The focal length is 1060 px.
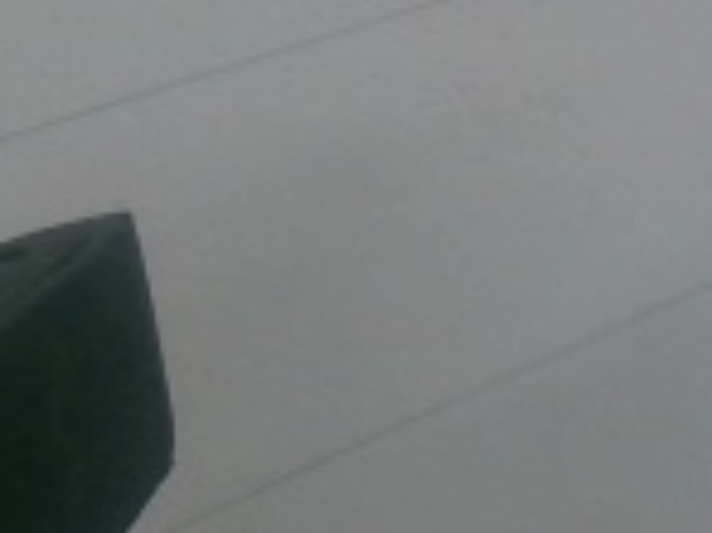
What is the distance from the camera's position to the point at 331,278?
21.8 centimetres

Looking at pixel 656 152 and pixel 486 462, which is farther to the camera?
pixel 656 152

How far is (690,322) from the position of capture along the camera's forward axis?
0.207 meters

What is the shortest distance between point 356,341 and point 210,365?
2.7 cm

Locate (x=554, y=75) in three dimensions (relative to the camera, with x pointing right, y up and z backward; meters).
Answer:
(0.046, 0.044, -0.242)

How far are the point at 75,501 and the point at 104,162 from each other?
0.162 meters

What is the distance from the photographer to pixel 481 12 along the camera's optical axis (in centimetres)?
25.2

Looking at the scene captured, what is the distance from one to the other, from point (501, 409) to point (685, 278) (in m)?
0.049

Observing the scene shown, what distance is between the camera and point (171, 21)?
0.836 ft

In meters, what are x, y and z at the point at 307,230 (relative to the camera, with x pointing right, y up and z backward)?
(-0.009, 0.007, -0.224)

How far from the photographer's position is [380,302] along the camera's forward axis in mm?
214

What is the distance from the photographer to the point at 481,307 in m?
0.212

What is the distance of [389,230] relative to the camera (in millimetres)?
223

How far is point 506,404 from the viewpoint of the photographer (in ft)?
0.660

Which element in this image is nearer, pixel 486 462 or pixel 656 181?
pixel 486 462

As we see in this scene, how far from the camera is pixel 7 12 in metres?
0.258

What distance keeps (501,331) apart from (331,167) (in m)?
0.052

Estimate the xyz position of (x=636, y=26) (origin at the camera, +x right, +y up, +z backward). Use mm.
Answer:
(67, 58, -248)

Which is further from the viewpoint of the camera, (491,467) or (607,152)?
(607,152)

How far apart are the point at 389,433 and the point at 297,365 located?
22mm
